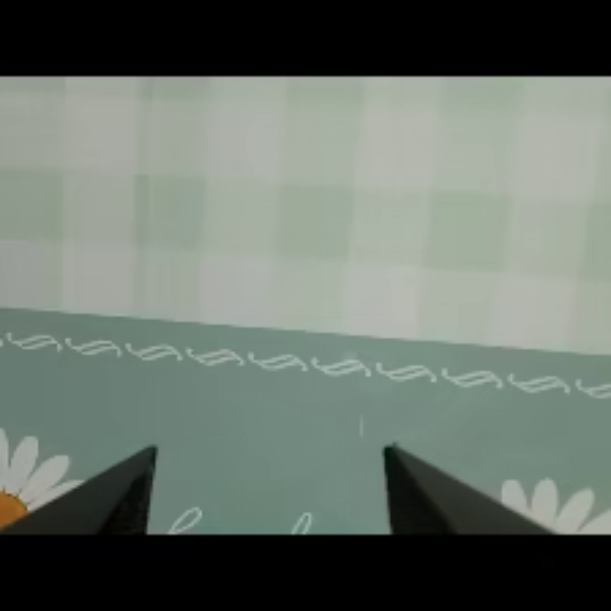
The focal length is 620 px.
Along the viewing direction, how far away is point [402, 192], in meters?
About 0.34 meters.
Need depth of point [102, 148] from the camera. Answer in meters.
About 0.35 meters.
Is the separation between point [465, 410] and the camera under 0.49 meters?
Yes.
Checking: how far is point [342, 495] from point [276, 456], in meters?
About 0.05 meters.
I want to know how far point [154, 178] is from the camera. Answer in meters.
About 0.35 meters.
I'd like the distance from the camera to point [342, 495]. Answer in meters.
About 0.37 meters.
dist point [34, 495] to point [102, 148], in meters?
About 0.22 meters.
